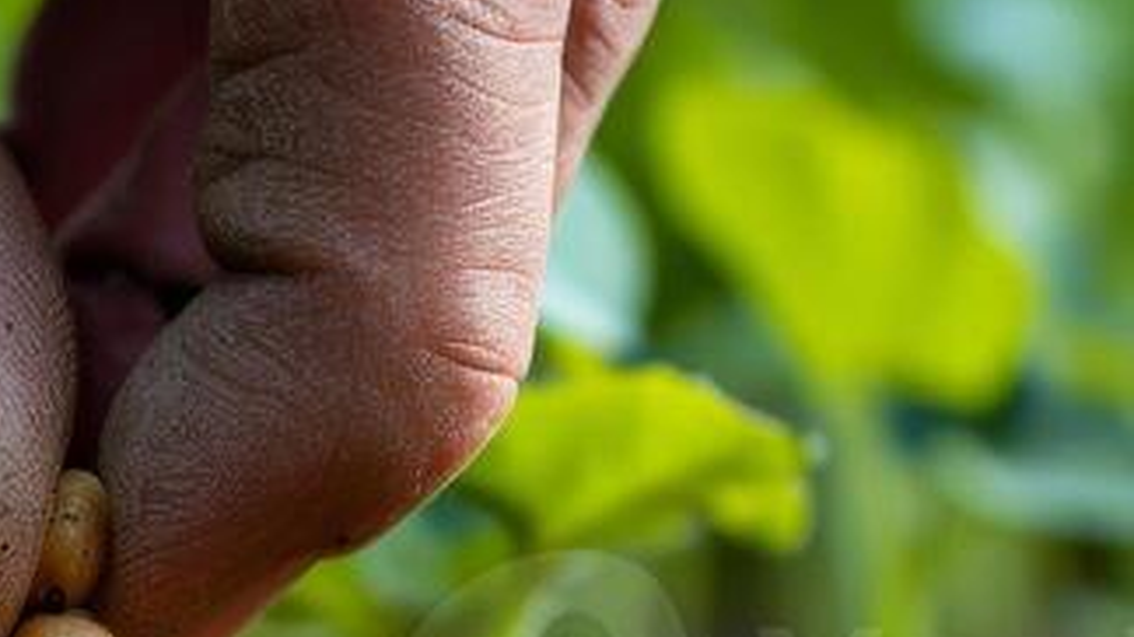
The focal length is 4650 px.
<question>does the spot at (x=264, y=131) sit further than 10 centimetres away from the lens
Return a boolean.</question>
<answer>true</answer>
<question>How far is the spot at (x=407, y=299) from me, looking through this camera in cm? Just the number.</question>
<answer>25.4</answer>
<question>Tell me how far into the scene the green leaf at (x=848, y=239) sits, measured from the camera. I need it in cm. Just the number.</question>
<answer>37.7</answer>
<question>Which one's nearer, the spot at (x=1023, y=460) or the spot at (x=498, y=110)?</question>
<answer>spot at (x=498, y=110)</answer>
